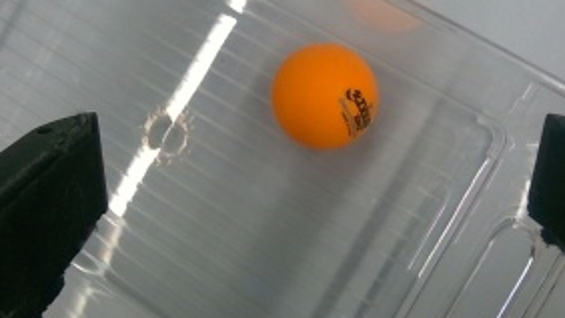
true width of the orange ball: 4 cm
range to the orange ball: 15 cm
